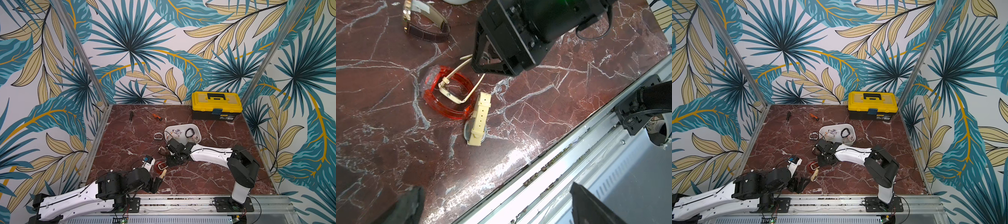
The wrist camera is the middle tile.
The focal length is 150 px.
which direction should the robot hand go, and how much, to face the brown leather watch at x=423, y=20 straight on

left: 11.7 cm, up: 9.0 cm

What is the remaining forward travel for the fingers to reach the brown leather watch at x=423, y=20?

approx. 21.1 cm

